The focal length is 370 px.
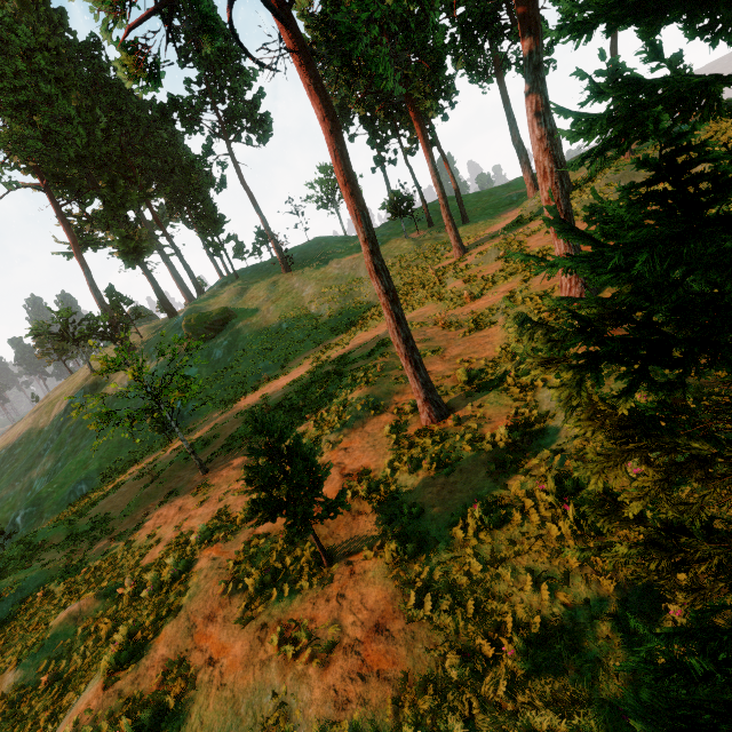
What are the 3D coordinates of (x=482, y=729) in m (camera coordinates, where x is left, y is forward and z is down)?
(-1.39, 4.39, 4.36)

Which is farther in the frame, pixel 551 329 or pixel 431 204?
pixel 431 204

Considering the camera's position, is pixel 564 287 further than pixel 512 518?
Yes

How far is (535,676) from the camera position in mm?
4555

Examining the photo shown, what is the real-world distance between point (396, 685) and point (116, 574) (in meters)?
13.3

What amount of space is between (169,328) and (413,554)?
52.1m

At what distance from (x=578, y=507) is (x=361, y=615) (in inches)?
154

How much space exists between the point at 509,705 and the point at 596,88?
6.17 metres

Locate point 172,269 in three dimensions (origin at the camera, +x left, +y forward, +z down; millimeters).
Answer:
(38535, 72750, -19211)

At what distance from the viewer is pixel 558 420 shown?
774cm

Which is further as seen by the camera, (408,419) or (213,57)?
(213,57)

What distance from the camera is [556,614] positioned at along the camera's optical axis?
16.2 ft

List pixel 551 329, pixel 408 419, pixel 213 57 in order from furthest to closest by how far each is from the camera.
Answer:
pixel 213 57 > pixel 408 419 > pixel 551 329

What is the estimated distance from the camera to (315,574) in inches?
303

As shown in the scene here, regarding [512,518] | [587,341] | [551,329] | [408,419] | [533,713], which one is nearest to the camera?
[587,341]

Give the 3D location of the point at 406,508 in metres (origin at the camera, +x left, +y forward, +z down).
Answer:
(-0.88, 7.93, 3.08)

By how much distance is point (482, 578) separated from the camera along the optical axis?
19.1 ft

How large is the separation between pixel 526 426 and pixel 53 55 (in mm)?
75169

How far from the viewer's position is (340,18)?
8.31m

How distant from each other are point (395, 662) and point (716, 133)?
3178cm

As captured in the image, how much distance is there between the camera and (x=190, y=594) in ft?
28.4

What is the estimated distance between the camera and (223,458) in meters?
19.3

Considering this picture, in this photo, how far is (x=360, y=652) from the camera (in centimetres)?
561
